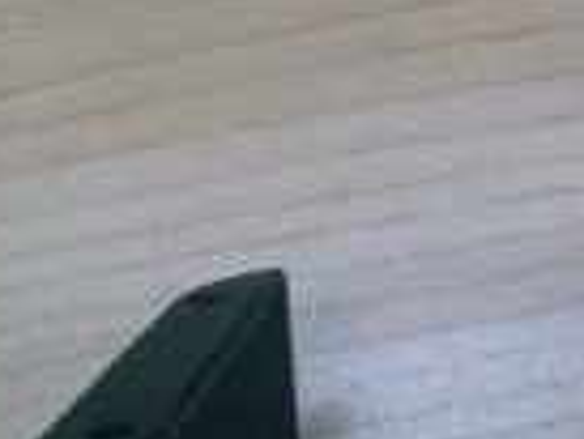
Input: Tell me how far into the scene the spot at pixel column 449, row 142 sits, measured from the camera.
Output: I'd estimate 13.0 cm.
Input: Quick one: depth of the spot at pixel column 419, row 326?
Output: 11.5 cm or so.
Input: Depth estimate for the spot at pixel column 151, row 343, please.
Output: The spot at pixel column 151, row 343 sits about 8.0 cm away.
Input: What distance separates the spot at pixel column 125, row 70 from the camera?
Output: Around 14.8 cm.
